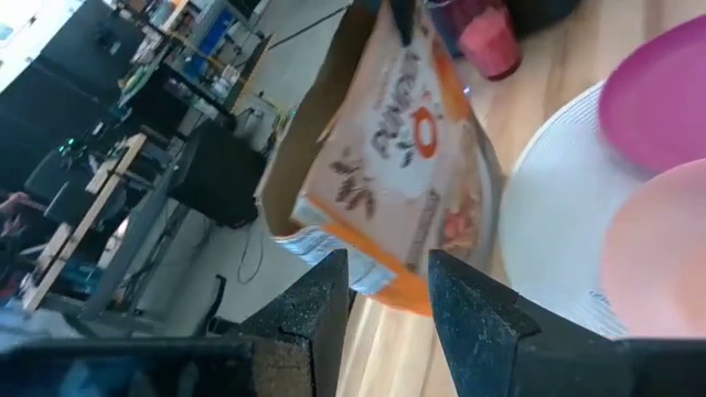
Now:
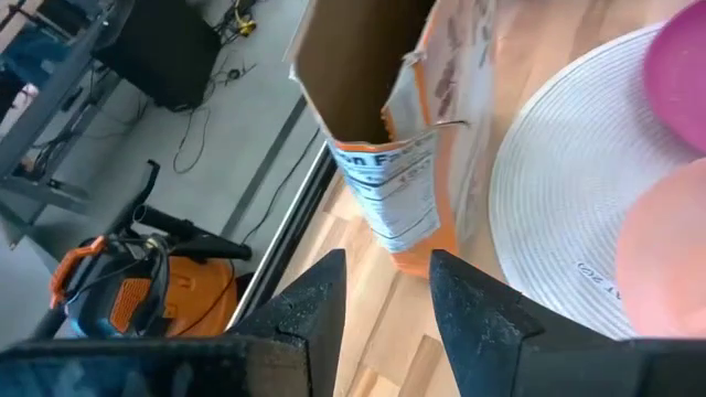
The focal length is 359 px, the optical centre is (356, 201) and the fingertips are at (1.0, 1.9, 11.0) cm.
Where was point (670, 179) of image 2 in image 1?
[635, 194]
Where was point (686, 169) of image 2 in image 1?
[648, 184]
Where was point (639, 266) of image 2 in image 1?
[633, 281]
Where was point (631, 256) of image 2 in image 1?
[619, 270]
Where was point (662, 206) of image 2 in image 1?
[635, 219]
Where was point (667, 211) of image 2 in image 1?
[640, 226]
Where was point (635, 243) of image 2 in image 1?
[620, 256]
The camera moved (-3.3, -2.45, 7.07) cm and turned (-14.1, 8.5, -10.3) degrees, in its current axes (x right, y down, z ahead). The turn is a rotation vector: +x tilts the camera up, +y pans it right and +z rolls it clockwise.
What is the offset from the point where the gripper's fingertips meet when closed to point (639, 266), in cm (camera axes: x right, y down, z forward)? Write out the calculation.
Same point in image 1: (633, 281)
Lens distortion: small
With the camera's turn undone = (633, 281) rotated by (14.1, -8.5, 10.3) degrees = (540, 226)
Shift in x = 540 − 639 = -99 px
Pixels from centre = 540 − 356 = 184 px
Depth = (focal length × move right − pixels from centre × move ahead) / shift = (359 × (-3.3) − 184 × 7.07) / (-99) = (-1184.7 − 1300.88) / (-99) = -2485.58 / (-99) = 25.1 cm
Right of the camera ≈ 20.1 cm
Down from the camera ≈ 4.6 cm
From the fingertips = (right, down, depth) − fingertips = (20.1, 4.6, 25.1) − (1.0, 1.9, 11.0) = (19.1, 2.7, 14.1) cm
If I closed now, would that point be between the fingertips? no
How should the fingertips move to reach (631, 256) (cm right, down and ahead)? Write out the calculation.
Same point in image 1: (619, 270)
Lens distortion: small
With the camera's turn undone = (619, 270) rotated by (14.1, -8.5, 10.3) degrees = (532, 215)
Shift in x = 532 − 631 = -99 px
Pixels from centre = 532 − 356 = 176 px
Depth = (focal length × move right − pixels from centre × move ahead) / shift = (359 × (-3.3) − 176 × 7.07) / (-99) = (-1184.7 − 1244.32) / (-99) = -2429.02 / (-99) = 24.5 cm
Right of the camera ≈ 19.1 cm
Down from the camera ≈ 3.8 cm
From the fingertips = (right, down, depth) − fingertips = (19.1, 3.8, 24.5) − (1.0, 1.9, 11.0) = (18.1, 1.9, 13.5) cm
If I closed now, would that point be between the fingertips? no
